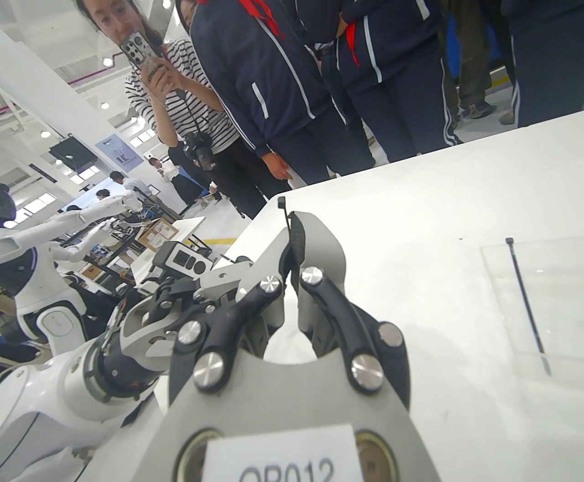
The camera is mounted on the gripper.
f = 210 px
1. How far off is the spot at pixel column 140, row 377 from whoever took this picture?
7.3 inches
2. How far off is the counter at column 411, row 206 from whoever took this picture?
13.0 inches
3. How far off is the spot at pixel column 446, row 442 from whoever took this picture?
5.9 inches
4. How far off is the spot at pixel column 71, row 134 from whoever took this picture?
110.3 inches
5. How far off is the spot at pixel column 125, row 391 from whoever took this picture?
7.3 inches
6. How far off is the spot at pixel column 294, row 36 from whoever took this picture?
27.3 inches
